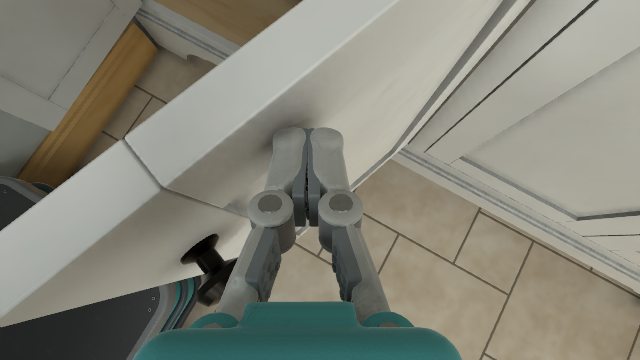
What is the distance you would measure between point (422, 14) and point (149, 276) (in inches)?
6.34

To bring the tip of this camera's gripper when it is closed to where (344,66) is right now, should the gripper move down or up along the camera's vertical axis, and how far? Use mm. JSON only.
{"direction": "up", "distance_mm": 33}

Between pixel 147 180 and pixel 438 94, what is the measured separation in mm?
404

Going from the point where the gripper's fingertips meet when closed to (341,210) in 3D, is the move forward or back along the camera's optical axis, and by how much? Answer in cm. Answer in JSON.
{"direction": "back", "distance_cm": 2.8}

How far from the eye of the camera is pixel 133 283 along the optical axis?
0.477ft

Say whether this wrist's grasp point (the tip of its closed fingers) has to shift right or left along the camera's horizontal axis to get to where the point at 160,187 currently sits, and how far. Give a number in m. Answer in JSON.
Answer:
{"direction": "left", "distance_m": 0.040}

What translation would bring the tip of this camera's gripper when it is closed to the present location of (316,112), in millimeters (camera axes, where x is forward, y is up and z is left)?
(15, 21, -3)

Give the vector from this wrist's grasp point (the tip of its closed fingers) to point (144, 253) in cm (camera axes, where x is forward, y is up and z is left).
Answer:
(0.5, -3.3, 6.1)

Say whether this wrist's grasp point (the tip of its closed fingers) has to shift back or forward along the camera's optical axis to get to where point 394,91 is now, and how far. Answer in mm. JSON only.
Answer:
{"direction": "forward", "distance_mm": 136}

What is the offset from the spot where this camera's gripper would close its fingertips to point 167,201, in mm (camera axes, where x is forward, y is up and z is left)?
(-17, -13, 42)

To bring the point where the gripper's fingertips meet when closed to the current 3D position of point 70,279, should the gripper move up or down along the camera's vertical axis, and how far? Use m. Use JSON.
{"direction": "down", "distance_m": 0.035}

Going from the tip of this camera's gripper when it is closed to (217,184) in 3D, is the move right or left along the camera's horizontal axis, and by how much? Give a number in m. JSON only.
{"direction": "left", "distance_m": 0.033}

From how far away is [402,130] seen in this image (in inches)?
21.31

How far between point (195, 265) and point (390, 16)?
17.3 centimetres

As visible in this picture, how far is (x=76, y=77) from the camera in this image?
761 mm

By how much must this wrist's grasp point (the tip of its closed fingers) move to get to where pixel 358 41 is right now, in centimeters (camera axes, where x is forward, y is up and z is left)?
(-1.2, 3.8, -1.6)

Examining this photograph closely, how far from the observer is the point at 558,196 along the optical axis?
642 millimetres

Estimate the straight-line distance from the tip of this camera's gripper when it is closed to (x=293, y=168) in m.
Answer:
0.015

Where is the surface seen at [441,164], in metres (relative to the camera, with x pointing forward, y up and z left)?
(0.772, 0.035, -0.277)

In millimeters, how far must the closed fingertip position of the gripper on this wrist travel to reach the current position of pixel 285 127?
16
